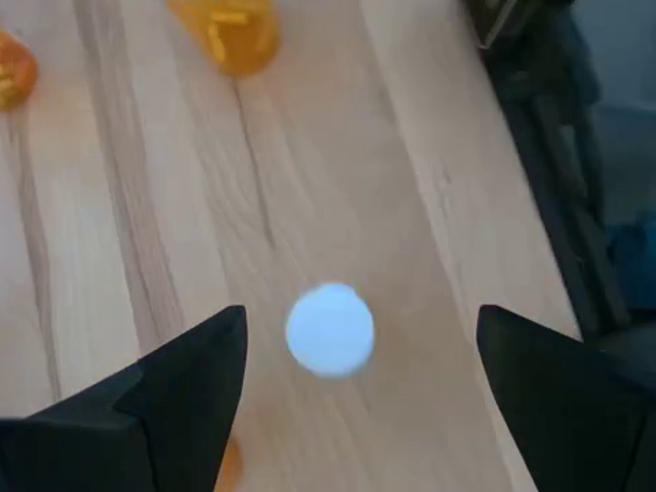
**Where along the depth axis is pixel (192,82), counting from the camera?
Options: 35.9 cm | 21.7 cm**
21.7 cm

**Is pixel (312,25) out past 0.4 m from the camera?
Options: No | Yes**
No

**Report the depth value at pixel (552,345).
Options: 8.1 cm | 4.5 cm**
8.1 cm

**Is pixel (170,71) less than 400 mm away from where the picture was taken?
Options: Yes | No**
Yes

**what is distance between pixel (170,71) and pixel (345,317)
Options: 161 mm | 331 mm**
161 mm

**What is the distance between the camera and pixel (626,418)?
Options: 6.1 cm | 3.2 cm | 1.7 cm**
6.1 cm

